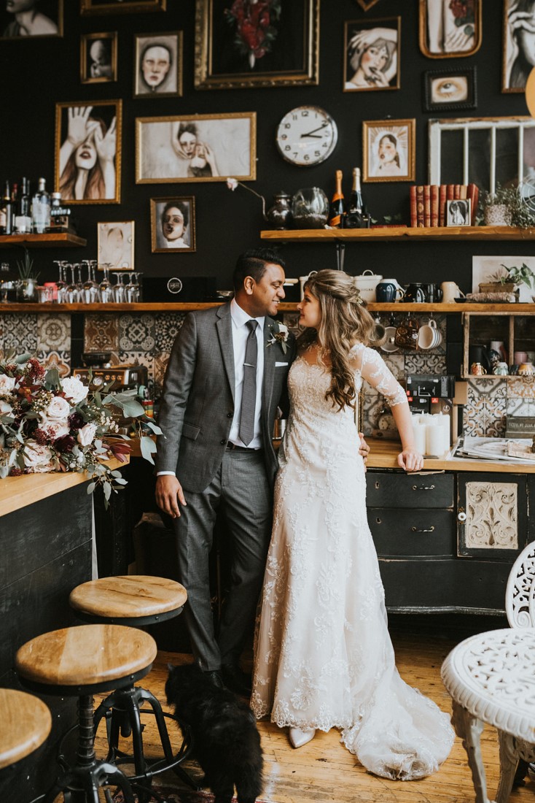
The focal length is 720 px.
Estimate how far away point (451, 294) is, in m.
3.98
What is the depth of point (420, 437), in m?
3.49
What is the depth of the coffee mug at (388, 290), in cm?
397.1
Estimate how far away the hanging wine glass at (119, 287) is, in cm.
430.5
